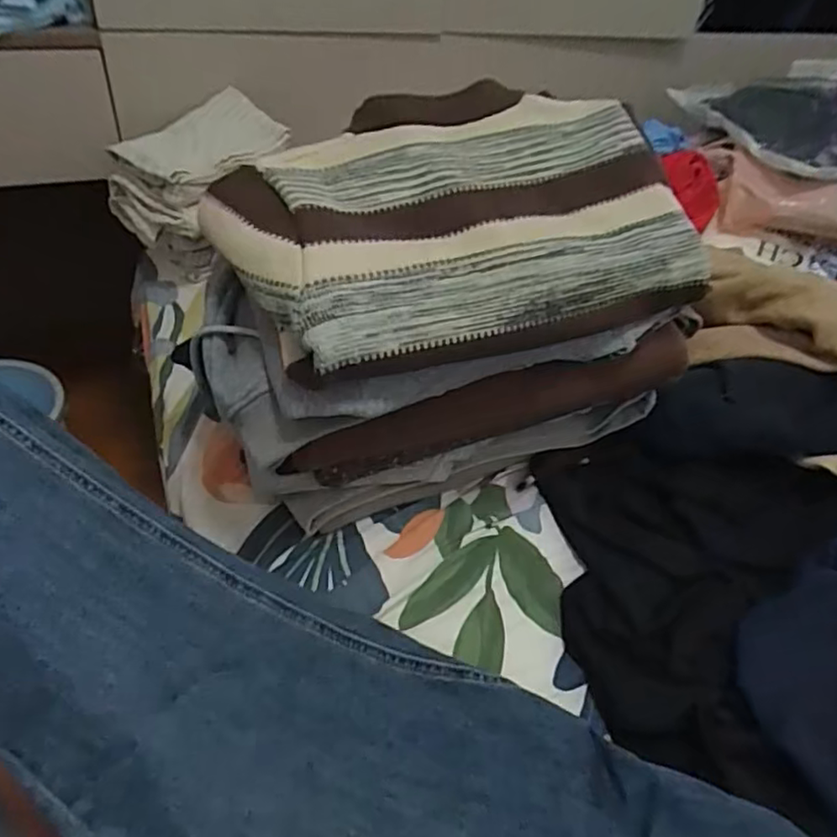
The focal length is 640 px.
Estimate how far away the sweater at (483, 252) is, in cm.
56.5
